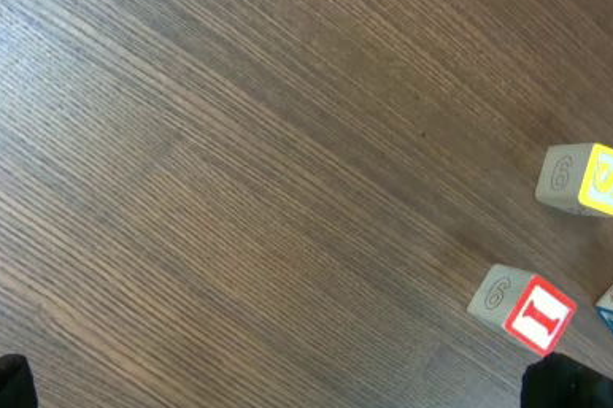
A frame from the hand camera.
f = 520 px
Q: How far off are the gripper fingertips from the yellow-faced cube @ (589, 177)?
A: 8.2 inches
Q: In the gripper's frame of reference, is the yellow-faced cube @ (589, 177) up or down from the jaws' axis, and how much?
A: 0.9 inches down
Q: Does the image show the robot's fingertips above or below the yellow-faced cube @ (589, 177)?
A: below
